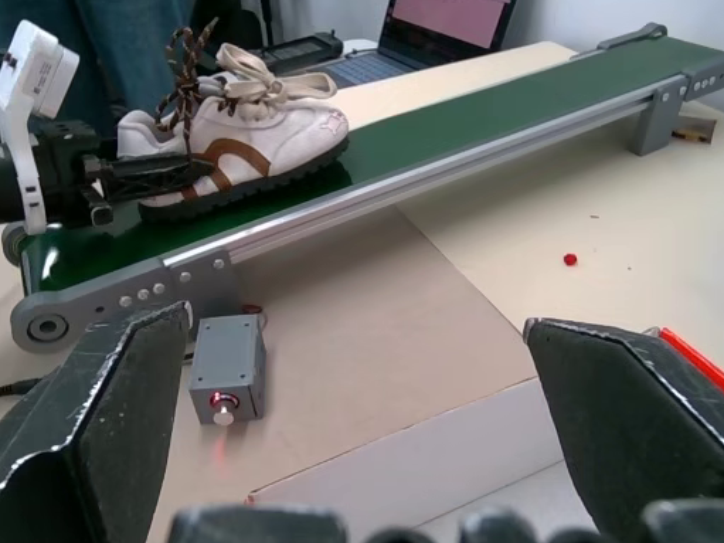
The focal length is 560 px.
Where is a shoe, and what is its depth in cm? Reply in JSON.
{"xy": [264, 131], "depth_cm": 37.5}
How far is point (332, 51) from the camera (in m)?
1.12
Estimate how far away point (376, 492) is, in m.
0.24
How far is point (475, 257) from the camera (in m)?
0.44
